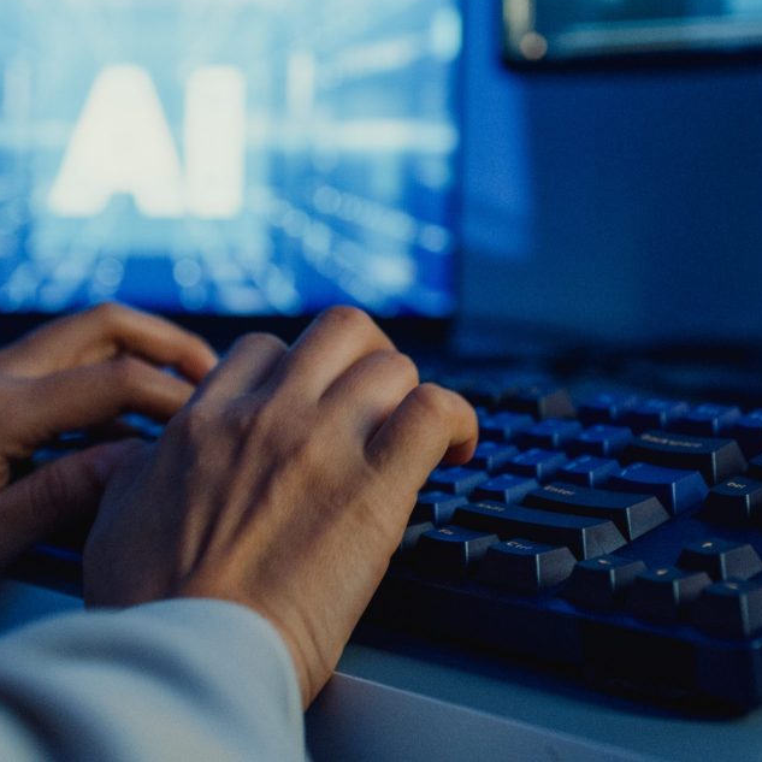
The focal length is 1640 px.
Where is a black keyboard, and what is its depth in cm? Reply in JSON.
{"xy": [678, 538], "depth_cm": 43.2}
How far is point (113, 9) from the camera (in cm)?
84.9
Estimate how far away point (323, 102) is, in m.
0.85
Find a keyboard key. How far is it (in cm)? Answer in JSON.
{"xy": [543, 526], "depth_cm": 42.8}
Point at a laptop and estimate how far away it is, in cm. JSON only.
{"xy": [129, 151], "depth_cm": 84.4}
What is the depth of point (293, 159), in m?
0.85
